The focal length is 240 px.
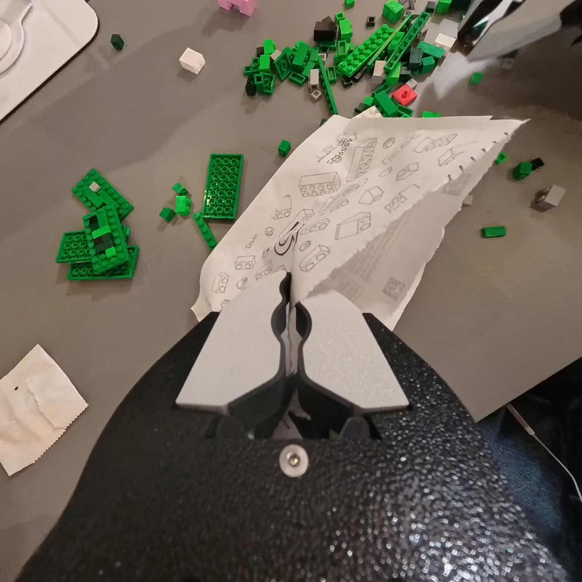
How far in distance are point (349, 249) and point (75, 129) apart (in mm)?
339

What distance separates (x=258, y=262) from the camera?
0.577ft

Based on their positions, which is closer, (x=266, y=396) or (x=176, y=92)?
(x=266, y=396)

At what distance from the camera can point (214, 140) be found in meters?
0.243

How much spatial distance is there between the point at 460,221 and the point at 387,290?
0.119m

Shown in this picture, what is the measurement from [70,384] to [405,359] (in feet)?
0.937

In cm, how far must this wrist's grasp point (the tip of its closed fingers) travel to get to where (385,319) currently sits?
7.0

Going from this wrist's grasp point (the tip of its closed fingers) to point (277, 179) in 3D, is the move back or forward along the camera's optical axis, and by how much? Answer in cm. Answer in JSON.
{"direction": "forward", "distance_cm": 4.9}

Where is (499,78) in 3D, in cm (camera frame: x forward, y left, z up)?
(22.0, -18.8, 19.1)

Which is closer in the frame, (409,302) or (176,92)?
(409,302)

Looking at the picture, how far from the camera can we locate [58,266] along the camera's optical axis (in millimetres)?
242

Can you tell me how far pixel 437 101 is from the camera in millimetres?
223

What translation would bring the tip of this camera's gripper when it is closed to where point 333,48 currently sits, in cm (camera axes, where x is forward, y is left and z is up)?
(9.6, -4.2, 22.9)

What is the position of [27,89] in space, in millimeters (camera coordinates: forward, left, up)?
(271, 292, 223)

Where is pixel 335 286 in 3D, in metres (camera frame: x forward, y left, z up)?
(0.135, -0.025, 0.002)

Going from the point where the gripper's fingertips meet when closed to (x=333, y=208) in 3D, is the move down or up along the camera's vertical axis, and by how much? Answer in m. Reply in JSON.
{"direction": "up", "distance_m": 0.036}

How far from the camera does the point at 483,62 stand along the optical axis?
0.223 meters

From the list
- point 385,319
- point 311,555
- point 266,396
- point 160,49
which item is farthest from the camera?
point 160,49

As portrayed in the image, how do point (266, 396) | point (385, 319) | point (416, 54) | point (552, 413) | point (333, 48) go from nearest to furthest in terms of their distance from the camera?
point (266, 396) → point (385, 319) → point (416, 54) → point (333, 48) → point (552, 413)

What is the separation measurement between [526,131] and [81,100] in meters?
0.441

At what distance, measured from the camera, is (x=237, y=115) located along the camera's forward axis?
0.244 meters

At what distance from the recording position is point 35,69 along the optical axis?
273mm

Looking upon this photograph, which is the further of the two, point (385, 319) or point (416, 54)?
point (416, 54)

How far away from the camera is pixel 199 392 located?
0.067 m

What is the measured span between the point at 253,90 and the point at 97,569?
0.312 metres

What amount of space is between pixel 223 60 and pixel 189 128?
3.20 inches

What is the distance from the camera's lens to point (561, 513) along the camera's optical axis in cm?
25.8
